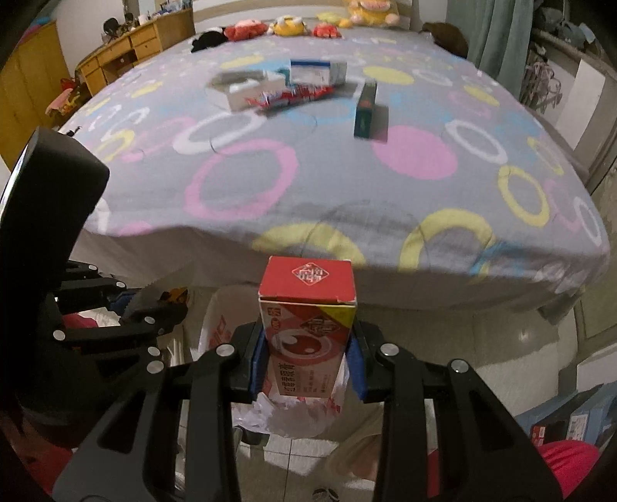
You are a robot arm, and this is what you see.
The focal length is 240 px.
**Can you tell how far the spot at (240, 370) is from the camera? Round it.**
7 cm

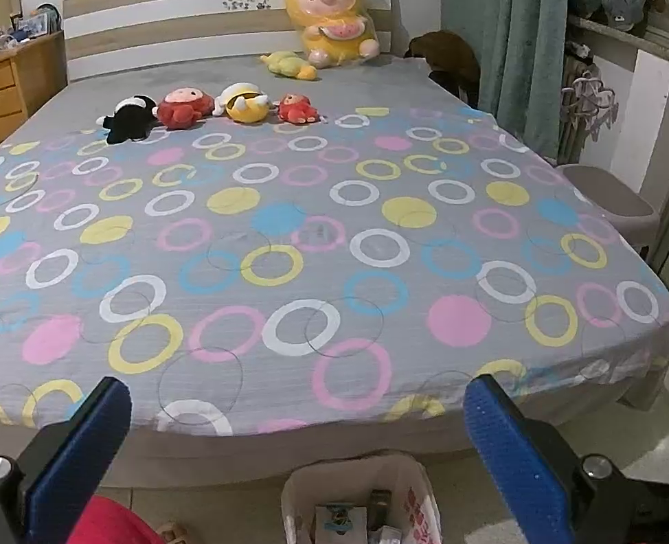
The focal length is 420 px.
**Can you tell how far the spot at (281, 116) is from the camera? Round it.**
120 cm

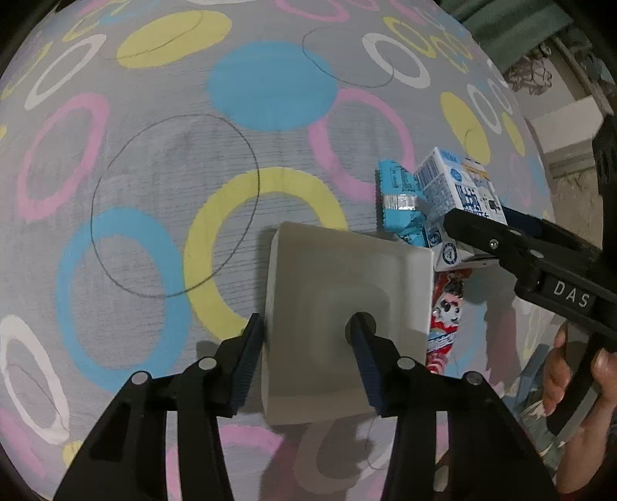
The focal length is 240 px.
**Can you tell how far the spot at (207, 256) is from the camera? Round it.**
12 cm

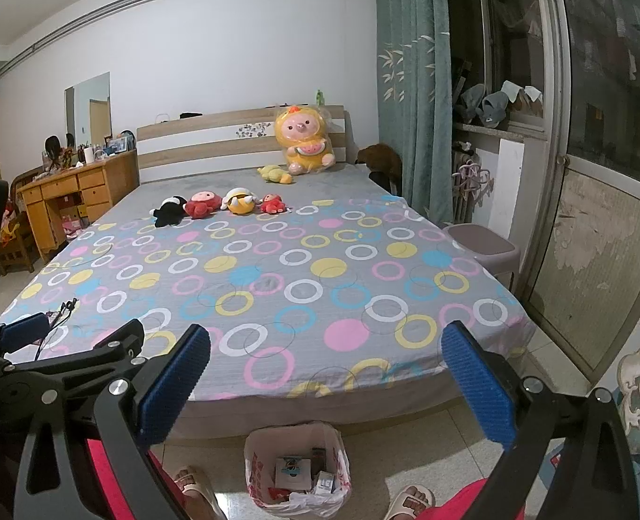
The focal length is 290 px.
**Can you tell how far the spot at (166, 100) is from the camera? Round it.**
186 cm

